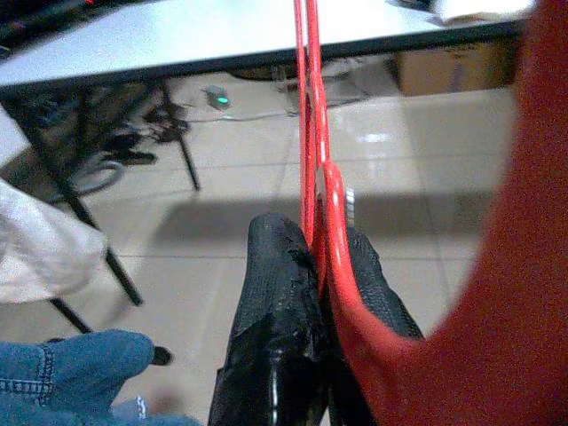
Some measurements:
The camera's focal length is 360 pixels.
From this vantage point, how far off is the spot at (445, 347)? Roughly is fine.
roughly 6 centimeters
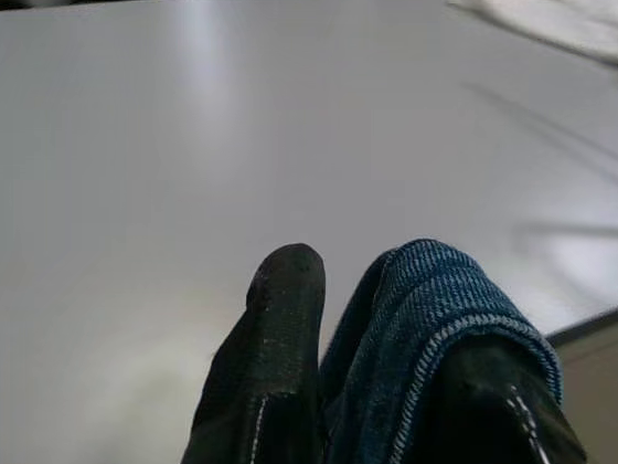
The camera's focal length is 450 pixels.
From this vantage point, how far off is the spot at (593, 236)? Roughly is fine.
roughly 24 centimeters
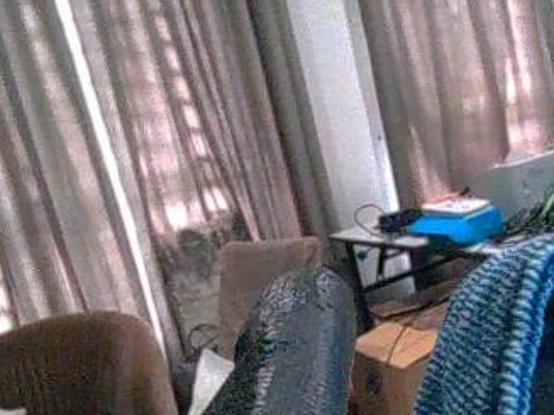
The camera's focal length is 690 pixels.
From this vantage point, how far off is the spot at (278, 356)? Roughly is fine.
roughly 7 centimeters
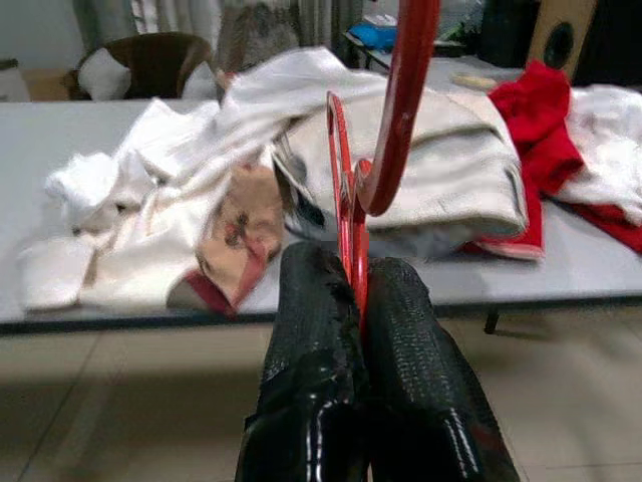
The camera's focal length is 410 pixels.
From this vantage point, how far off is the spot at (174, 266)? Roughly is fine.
roughly 31 centimeters
